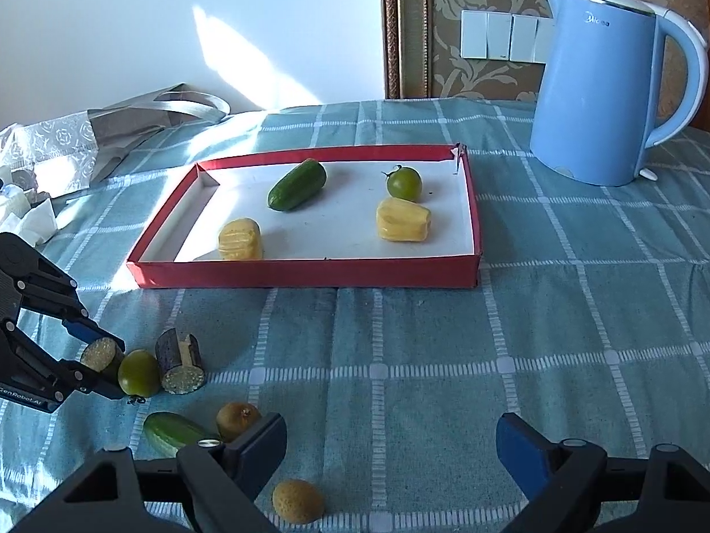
Please work out how wide the smooth yellow fruit chunk at (400, 219) is. Roughly is fine. 47 millimeters
I want to know how far the green tomato at (403, 183) is from the camera. Roughly is fine. 405 millimeters
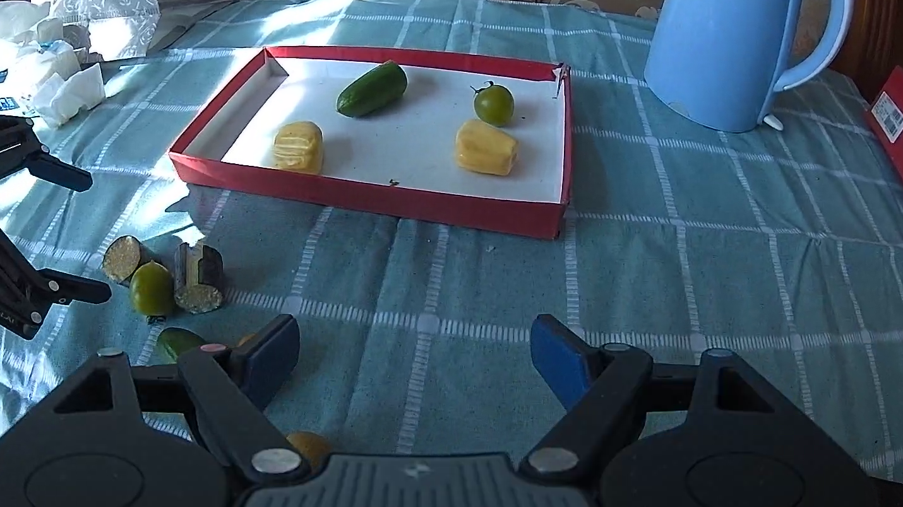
I want to know how far the small cucumber at (382, 84) is from the camera. Roughly is fine. 412 millimeters
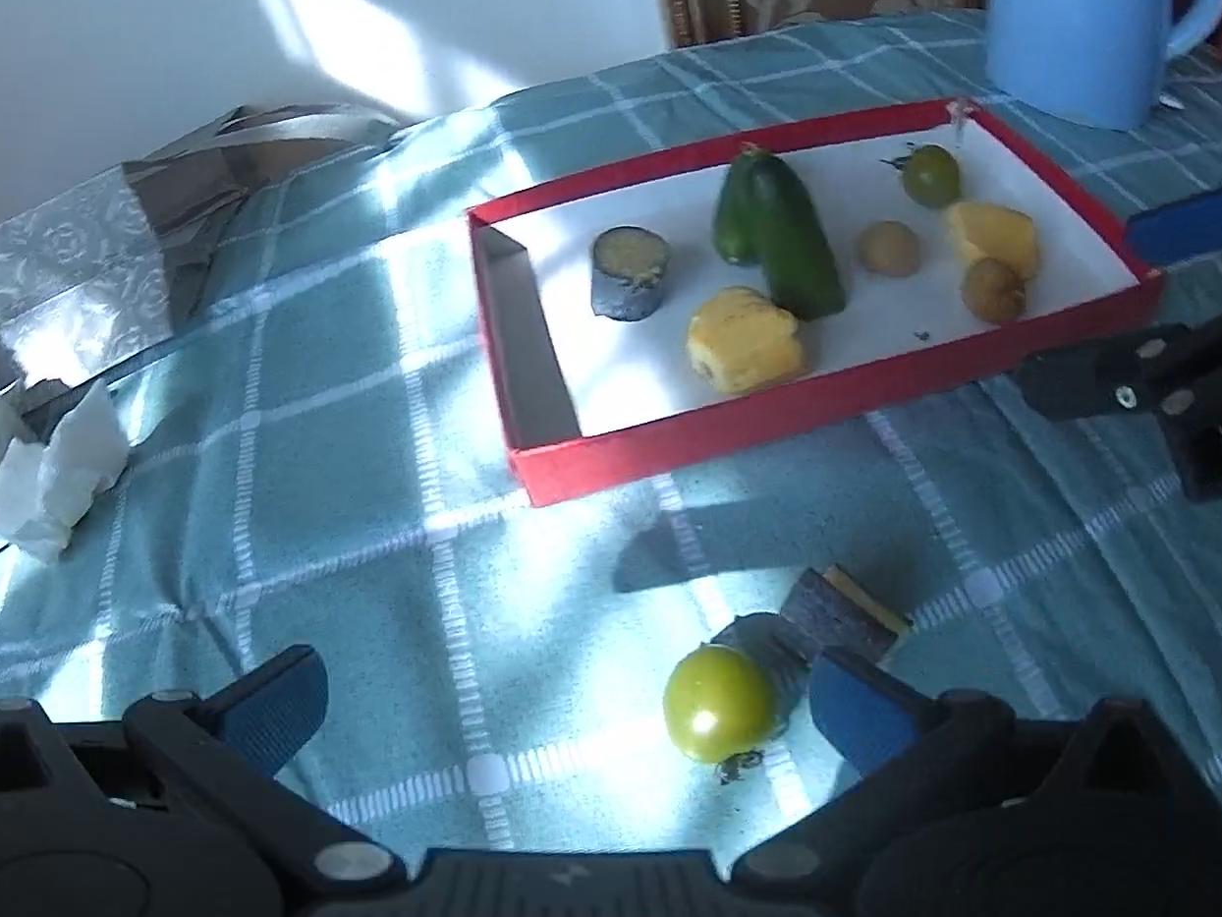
I want to know how far the green tomato at (720, 703) is from the camera. Roughly is fine. 195 millimeters
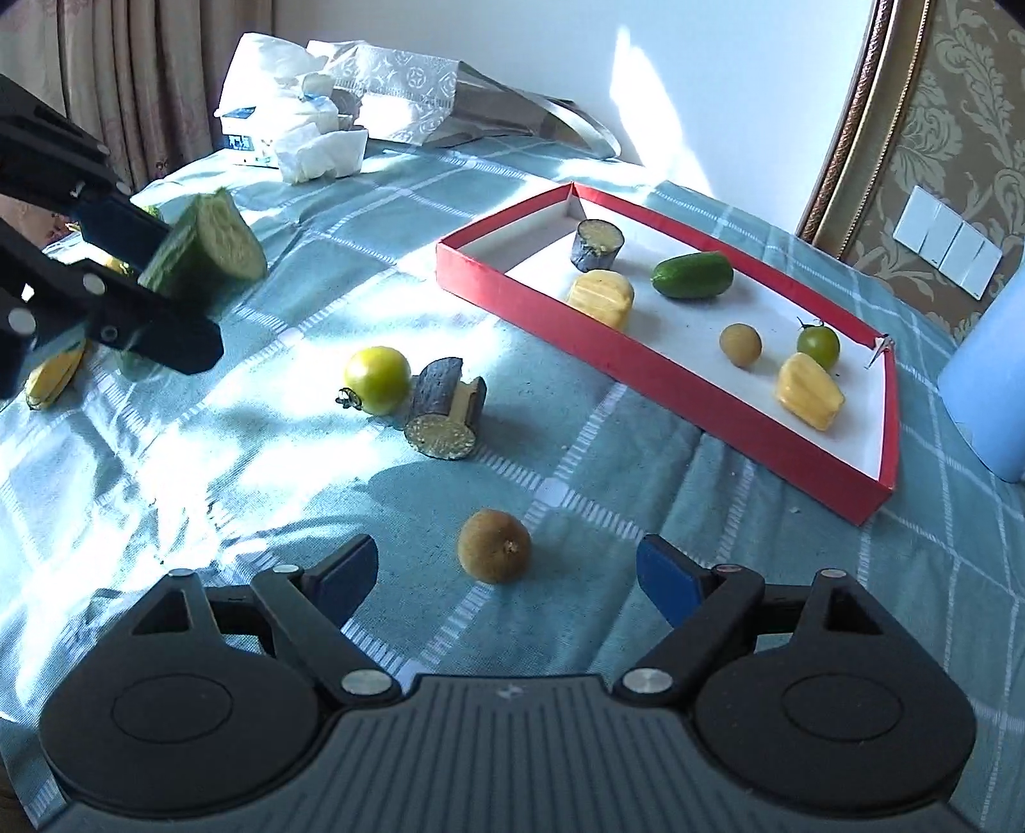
I want to know how far the small cucumber at (696, 276) is from the camera. Roughly is fine. 318 millimeters
